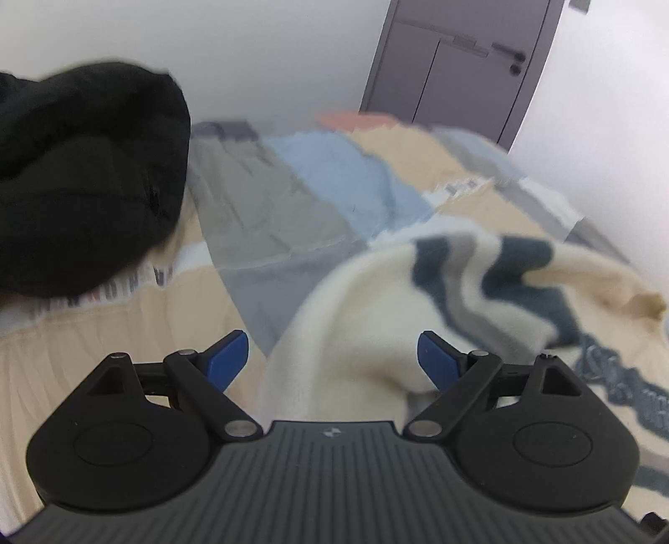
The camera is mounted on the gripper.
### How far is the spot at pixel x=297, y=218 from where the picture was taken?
322 mm

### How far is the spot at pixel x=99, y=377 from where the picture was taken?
69 mm

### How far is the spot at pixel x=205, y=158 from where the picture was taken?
357 mm

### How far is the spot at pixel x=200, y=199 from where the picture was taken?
299 mm

